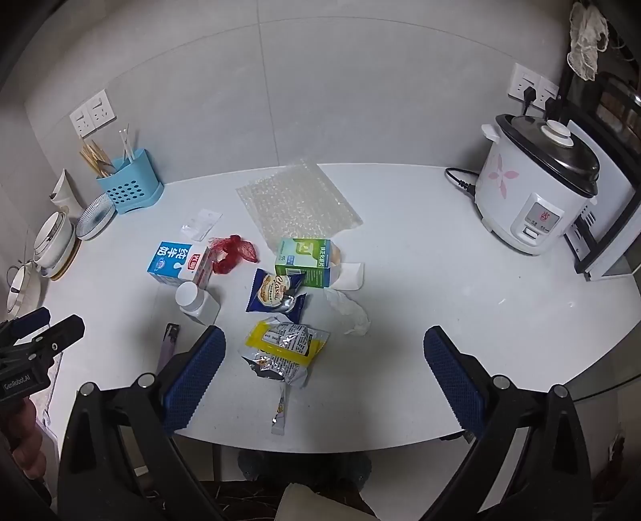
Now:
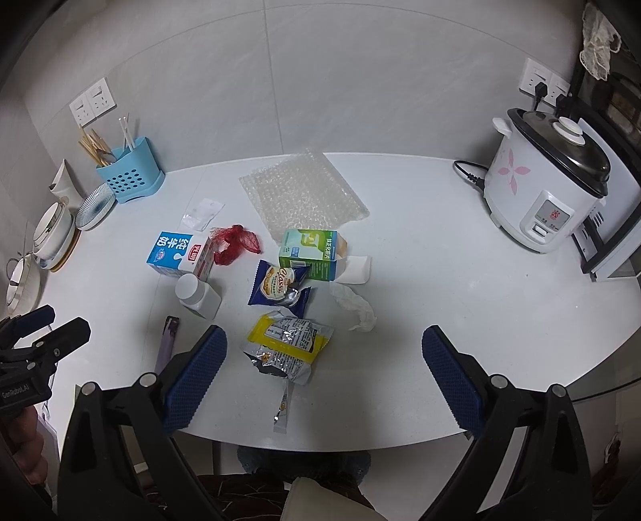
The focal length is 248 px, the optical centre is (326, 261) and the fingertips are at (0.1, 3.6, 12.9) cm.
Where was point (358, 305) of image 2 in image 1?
[352, 310]
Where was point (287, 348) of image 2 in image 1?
[284, 353]
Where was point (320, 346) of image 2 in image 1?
[316, 349]
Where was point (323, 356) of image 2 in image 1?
[319, 360]
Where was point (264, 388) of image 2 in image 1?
[262, 391]
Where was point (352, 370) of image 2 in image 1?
[348, 372]
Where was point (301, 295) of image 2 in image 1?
[296, 302]
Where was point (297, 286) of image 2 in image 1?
[293, 293]
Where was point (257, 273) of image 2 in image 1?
[254, 281]
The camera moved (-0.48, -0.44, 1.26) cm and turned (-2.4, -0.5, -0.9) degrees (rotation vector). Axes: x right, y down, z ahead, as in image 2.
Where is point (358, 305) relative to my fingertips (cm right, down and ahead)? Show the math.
Match in image 1: (352, 310)
Lens distortion: small
With the camera's turn undone = (352, 310) rotated by (2.4, 0.5, 0.9) degrees = (353, 300)
Shift in x = 353 - 358 = -5 px, too small to triangulate
Depth by eye: about 32.8 cm
Right of the camera = (x - centre x) * depth / focal length = (358 - 326) * 32.8 / 248 = 4.2 cm
Down from the camera = (y - centre y) * depth / focal length = (305 - 261) * 32.8 / 248 = 5.8 cm
From the fingertips = (right, down, depth) - fingertips = (4.2, 5.8, 32.8) - (0.1, 3.6, 12.9) = (4.1, 2.2, 19.9) cm
Between the fingers? no
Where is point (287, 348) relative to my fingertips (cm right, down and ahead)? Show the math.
Match in image 1: (284, 353)
Lens distortion: small
With the camera's turn undone = (284, 353) rotated by (2.4, 0.5, 0.9) degrees = (285, 341)
Shift in y = 341 - 348 = -7 px, too small to triangulate
Depth by eye: about 28.1 cm
Right of the camera: about -4.6 cm
Down from the camera: about 10.5 cm
From the fingertips = (right, down, depth) - fingertips = (-4.6, 10.5, 28.1) - (0.1, 3.6, 12.9) = (-4.7, 6.9, 15.2) cm
Between the fingers? no
